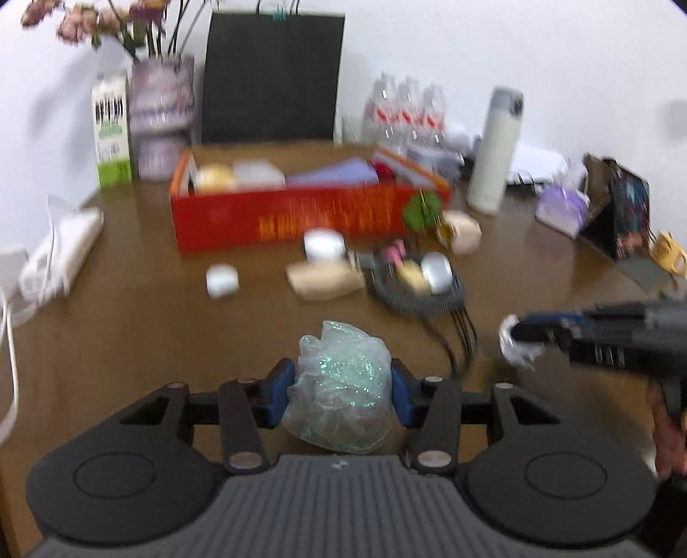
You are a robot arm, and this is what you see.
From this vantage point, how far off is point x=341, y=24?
Roughly 47.0 cm.

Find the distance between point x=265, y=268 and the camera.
Roughly 31.5 cm.

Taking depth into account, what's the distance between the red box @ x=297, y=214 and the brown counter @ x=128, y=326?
Roughly 19.7 cm.

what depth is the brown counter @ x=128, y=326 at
Roughly 22.5 cm.

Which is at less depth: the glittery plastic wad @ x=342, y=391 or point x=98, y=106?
The glittery plastic wad @ x=342, y=391.

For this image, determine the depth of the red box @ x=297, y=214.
Roughly 32.8 cm.

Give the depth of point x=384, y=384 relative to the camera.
Roughly 12.9 cm.

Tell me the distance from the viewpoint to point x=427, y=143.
Roughly 74.2 cm.

